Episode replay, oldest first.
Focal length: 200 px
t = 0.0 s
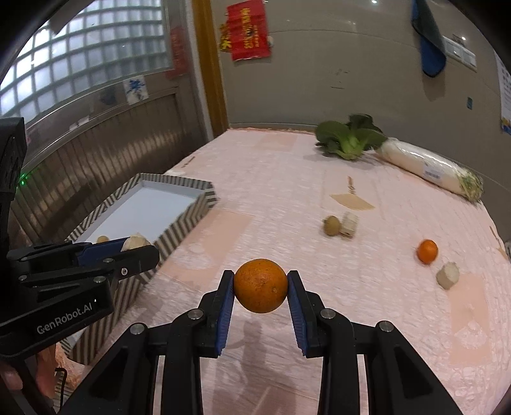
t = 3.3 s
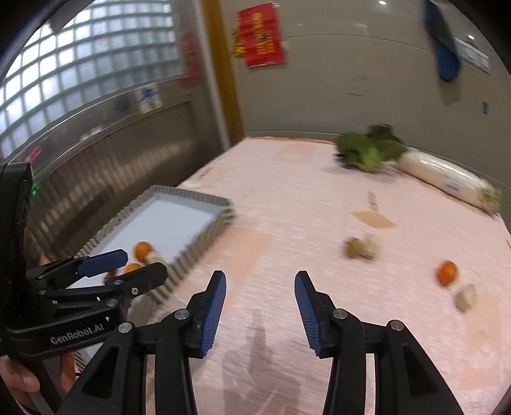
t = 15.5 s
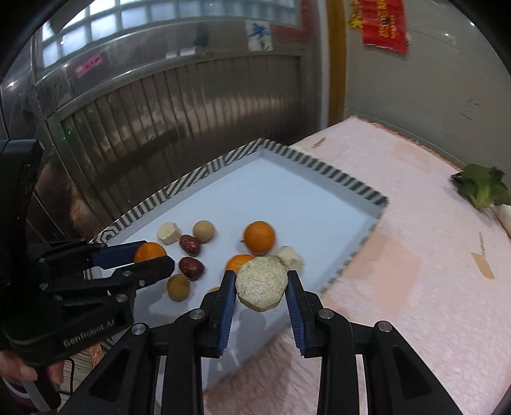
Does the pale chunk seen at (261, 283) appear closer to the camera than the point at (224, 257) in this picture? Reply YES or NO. YES
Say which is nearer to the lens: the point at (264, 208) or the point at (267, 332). point at (267, 332)
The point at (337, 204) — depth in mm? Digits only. 243
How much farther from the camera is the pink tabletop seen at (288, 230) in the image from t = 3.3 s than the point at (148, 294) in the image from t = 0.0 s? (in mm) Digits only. 81
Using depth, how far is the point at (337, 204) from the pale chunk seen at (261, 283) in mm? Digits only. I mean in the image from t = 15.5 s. 181
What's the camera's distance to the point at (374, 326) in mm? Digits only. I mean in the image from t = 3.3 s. 68
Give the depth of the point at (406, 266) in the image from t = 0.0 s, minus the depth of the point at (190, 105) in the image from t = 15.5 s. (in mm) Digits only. -123
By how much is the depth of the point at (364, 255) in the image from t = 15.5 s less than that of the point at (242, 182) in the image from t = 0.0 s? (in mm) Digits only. 175
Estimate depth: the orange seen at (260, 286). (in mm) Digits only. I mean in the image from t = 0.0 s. 105
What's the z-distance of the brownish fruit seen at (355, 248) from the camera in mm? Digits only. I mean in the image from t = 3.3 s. 219
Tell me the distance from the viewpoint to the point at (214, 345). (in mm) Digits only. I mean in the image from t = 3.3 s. 171
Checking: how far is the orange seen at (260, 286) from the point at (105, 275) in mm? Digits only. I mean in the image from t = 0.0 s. 92
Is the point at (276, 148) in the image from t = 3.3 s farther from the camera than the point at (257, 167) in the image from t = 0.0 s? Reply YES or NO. YES
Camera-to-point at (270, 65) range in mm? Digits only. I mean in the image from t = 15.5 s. 371
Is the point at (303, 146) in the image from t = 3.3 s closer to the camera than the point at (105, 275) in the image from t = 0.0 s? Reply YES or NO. NO
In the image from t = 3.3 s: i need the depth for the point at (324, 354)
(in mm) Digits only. 63
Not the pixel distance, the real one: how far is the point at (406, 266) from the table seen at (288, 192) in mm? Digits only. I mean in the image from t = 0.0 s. 222
